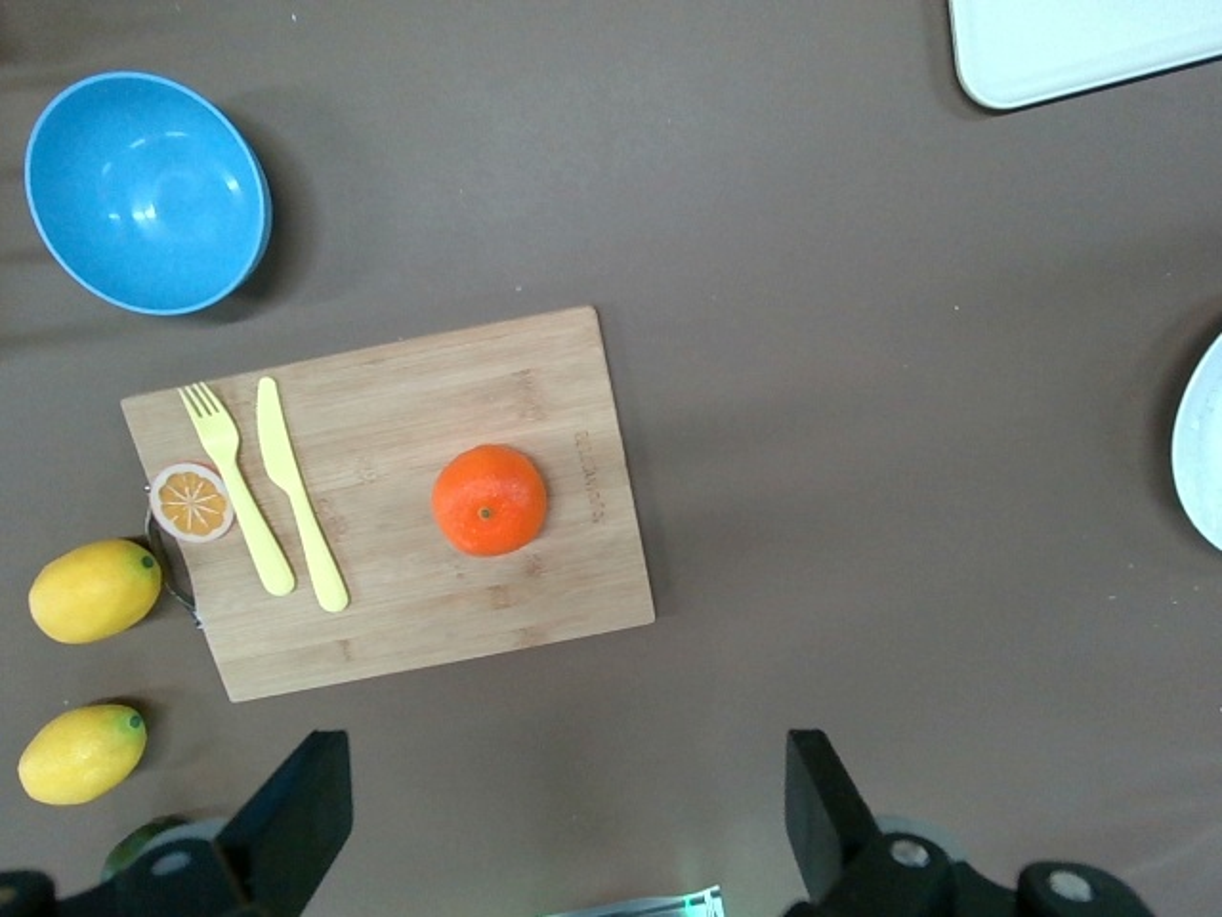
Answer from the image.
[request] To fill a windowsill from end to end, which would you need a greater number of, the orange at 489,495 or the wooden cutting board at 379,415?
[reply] the orange
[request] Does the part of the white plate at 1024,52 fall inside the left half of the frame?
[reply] no
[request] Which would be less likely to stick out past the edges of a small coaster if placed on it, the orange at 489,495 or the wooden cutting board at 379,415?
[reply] the orange
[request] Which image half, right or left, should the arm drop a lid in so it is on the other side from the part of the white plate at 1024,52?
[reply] left
